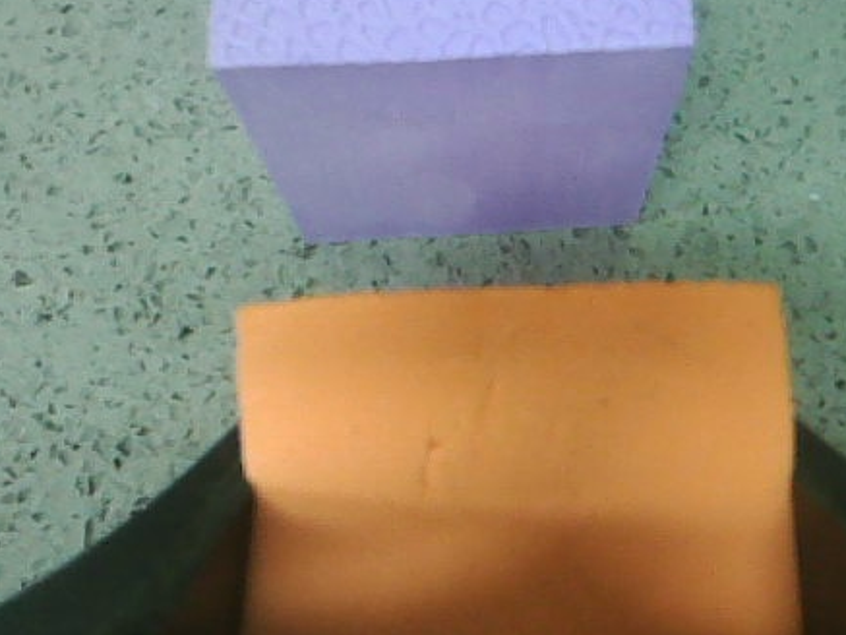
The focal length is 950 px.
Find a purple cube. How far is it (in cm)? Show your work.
Position in the image: (452, 35)
Edge pixels: (211, 35), (694, 35)
Apparent size = 694 − 211 = 483 px
Real size ≈ 5.9 cm
Depth = focal length × real size ÷ apparent size = 950 × 5.9 ÷ 483 = 11.6 cm
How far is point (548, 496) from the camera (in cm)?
9.5
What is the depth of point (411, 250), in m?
0.170
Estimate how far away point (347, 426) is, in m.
0.096
